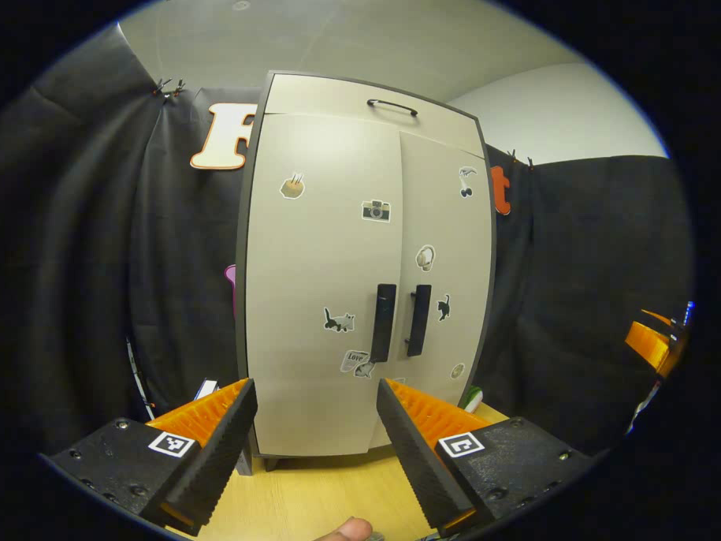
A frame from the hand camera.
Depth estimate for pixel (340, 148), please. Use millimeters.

379 mm from the camera.

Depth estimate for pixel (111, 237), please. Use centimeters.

Around 41.2 cm.

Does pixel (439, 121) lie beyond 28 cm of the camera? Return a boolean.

True

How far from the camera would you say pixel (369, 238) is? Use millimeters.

Depth: 397 mm.

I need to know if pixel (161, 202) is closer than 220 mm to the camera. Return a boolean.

False

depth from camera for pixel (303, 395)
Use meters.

I'd say 0.382 m.

